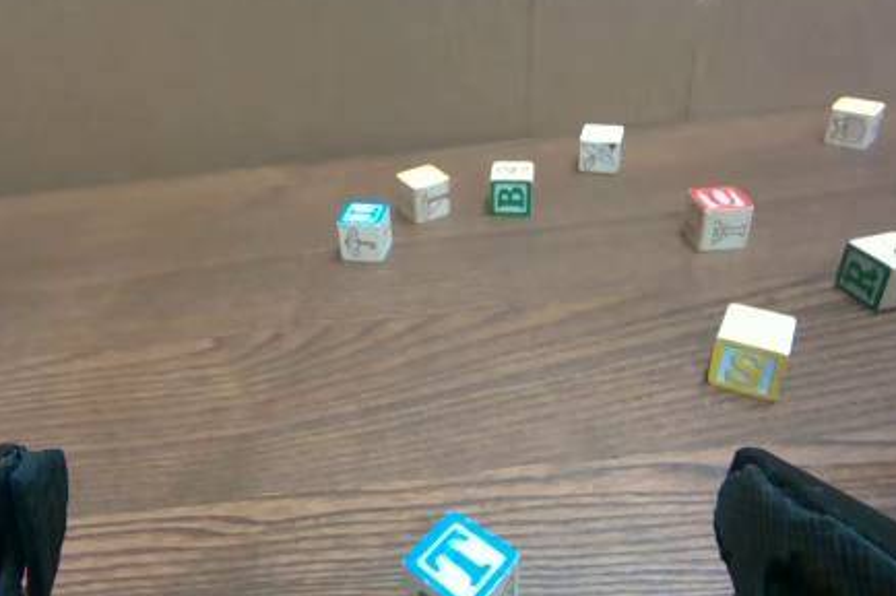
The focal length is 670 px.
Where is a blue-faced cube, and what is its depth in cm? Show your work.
Location: (459, 564)
Edge pixels: (405, 564), (517, 564)
Span in pixels = 517 − 405 = 112 px
Physical span ≈ 3.8 cm
Distance = focal length × physical span / span in pixels = 670 × 3.8 / 112 = 22.7 cm
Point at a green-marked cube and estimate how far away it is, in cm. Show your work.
Location: (515, 172)
Edge pixels: (512, 161), (512, 215)
Span in pixels = 215 − 161 = 54 px
Physical span ≈ 4.0 cm
Distance = focal length × physical span / span in pixels = 670 × 4.0 / 54 = 49.6 cm
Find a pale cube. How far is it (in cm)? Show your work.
Location: (754, 341)
Edge pixels: (742, 392), (762, 310)
Span in pixels = √((762 − 742)² + (392 − 310)²) = 84 px
Physical span ≈ 4.1 cm
Distance = focal length × physical span / span in pixels = 670 × 4.1 / 84 = 32.7 cm
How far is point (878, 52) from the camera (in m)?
0.597
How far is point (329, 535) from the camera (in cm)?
28.0
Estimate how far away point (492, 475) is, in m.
0.298
